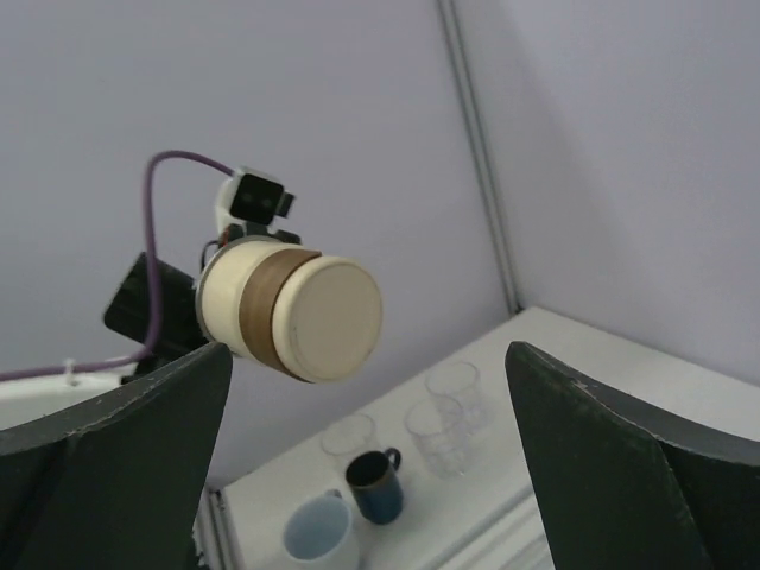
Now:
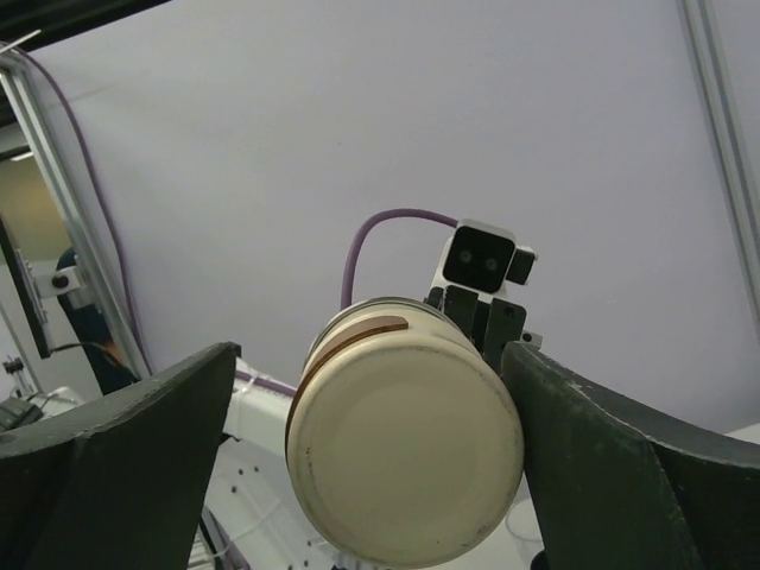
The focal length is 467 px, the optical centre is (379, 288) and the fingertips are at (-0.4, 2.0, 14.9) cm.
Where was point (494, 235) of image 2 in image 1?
[269, 181]
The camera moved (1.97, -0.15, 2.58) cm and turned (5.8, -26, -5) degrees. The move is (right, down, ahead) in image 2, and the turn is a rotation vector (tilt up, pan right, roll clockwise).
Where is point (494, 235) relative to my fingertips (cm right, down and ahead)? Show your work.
Match in image 1: (269, 181)
Lens distortion: small
With the camera's turn undone = (269, 181) rotated by (-5.8, 26, 5) degrees = (492, 231)
Shift in y = 231 - 235 = -4 px, too small to triangulate
Depth by eye: about 30.9 cm
Right of the camera = (x - centre x) * depth / focal length = (494 - 379) * 30.9 / 467 = 7.6 cm
Down from the camera = (y - centre y) * depth / focal length = (235 - 288) * 30.9 / 467 = -3.5 cm
Offset = (right, down, depth) - fingertips = (7.6, -3.5, 30.9) - (-0.4, 2.0, 14.9) = (8.0, -5.5, 16.0) cm
If I closed now, would that point be between the fingertips? no
